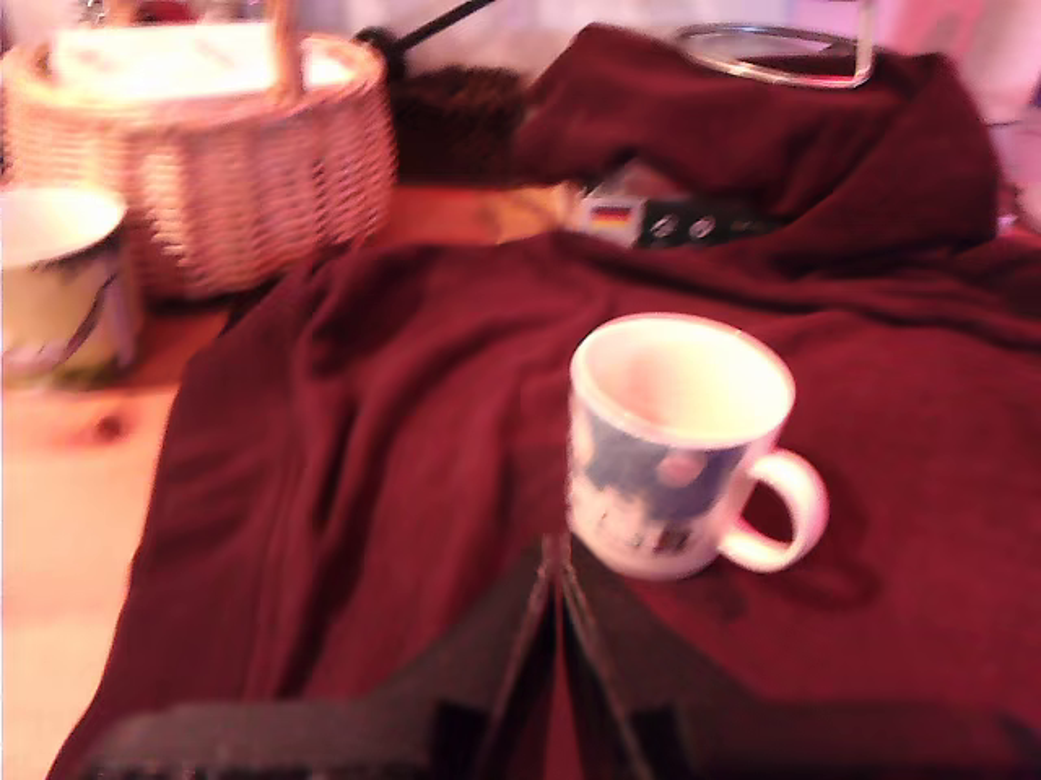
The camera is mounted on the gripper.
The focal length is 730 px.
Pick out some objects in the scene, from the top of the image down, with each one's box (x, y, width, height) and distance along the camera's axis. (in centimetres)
- wicker basket: [3, 0, 392, 299], 39.9 cm
- round metal stand: [677, 0, 200, 89], 57.7 cm
- dark red sweater: [52, 28, 989, 750], 32.1 cm
- yellow cup: [0, 187, 143, 198], 34.4 cm
- white mug: [569, 314, 259, 264], 33.2 cm

